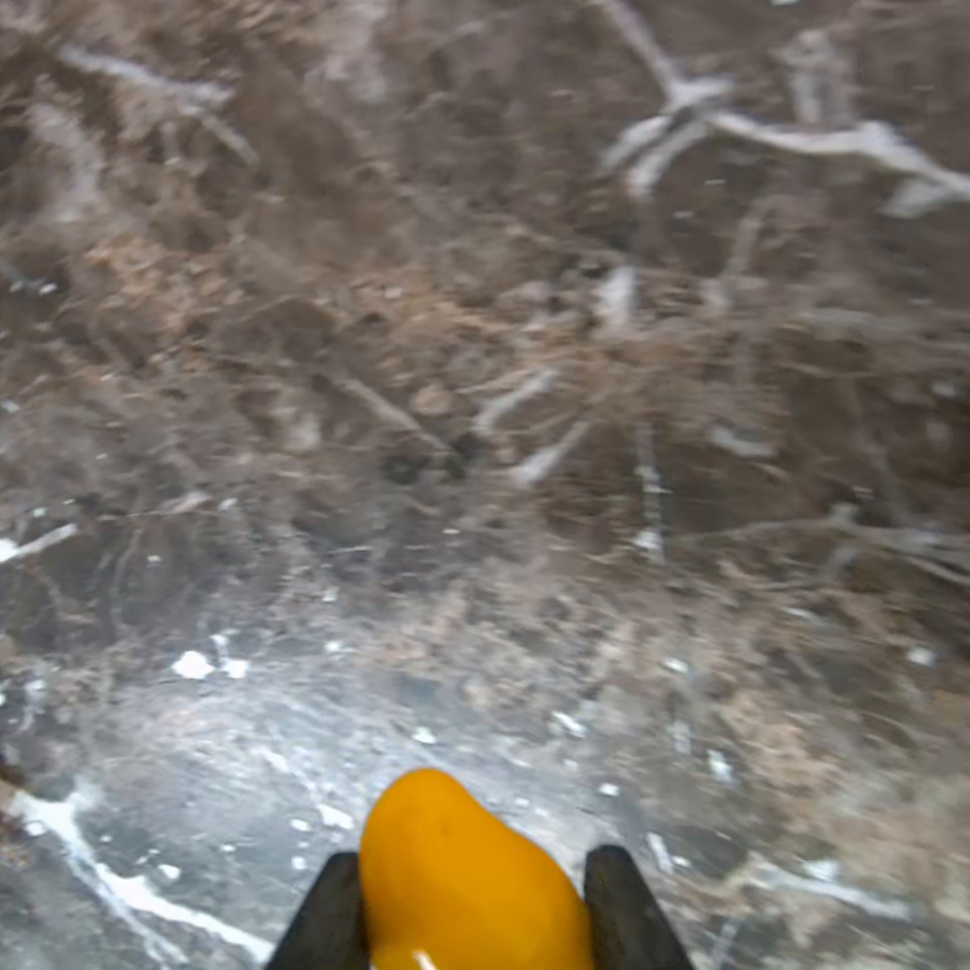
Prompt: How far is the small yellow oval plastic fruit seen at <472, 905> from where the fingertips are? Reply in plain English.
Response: Something like 0.6 in.

